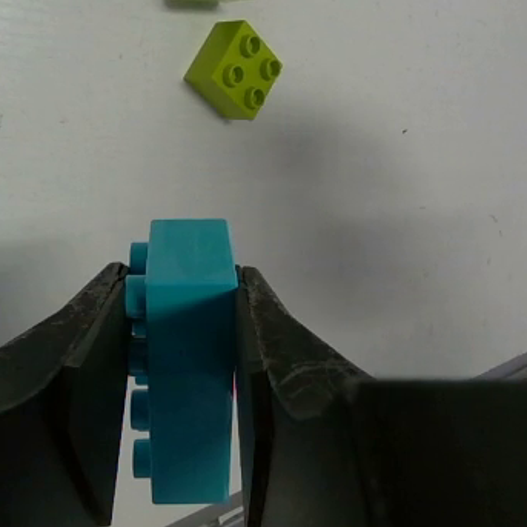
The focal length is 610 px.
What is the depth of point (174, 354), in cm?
12.8
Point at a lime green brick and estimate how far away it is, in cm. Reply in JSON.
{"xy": [235, 71], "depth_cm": 26.0}
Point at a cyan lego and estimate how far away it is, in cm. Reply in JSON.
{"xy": [180, 286], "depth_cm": 12.4}
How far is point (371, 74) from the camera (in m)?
0.353
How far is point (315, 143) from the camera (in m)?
0.331
